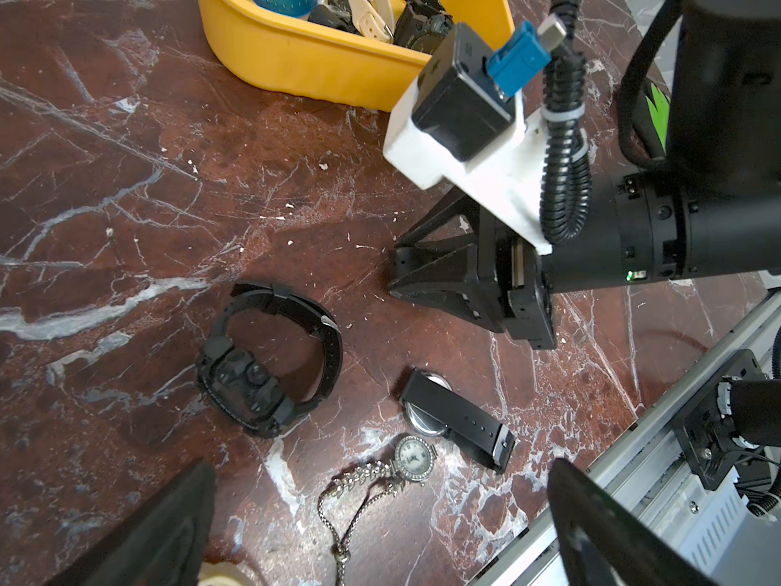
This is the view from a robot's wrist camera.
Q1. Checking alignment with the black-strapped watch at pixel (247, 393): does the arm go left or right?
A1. left

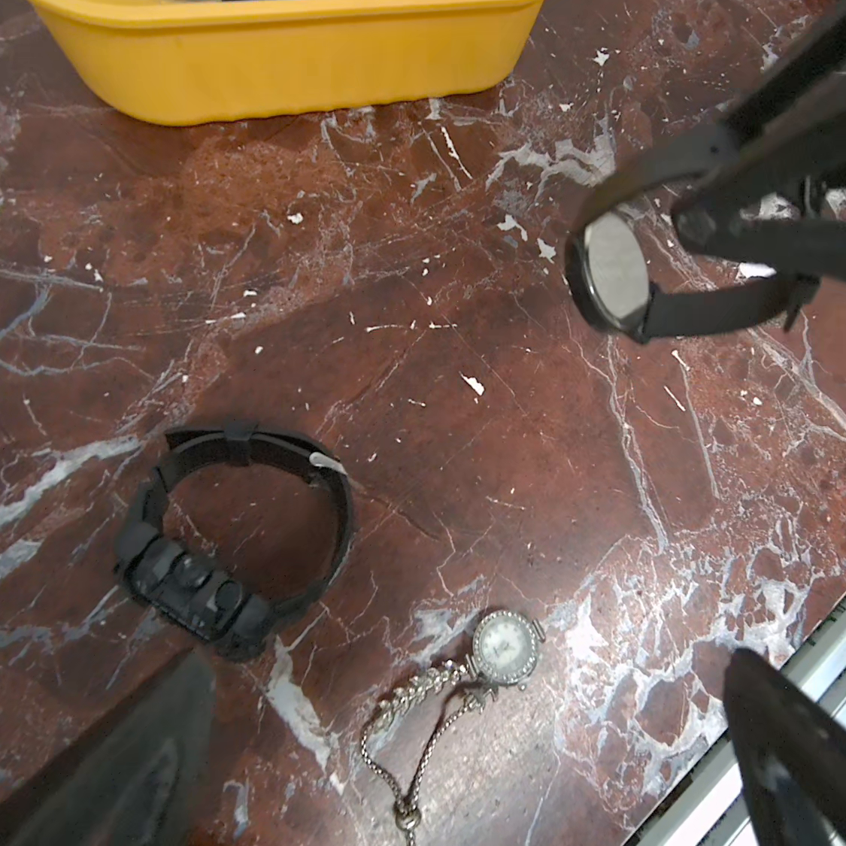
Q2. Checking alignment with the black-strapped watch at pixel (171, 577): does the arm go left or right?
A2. left

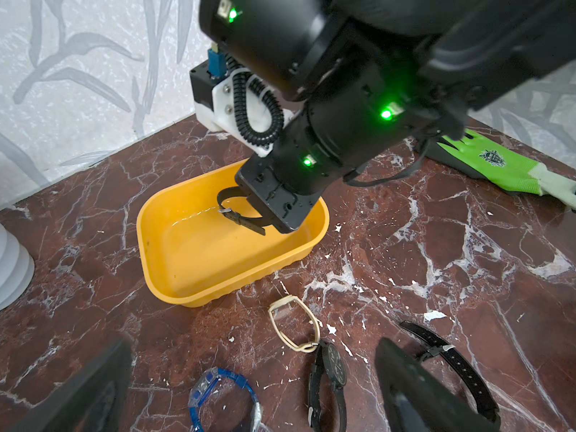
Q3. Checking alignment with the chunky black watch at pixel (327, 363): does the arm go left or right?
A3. right

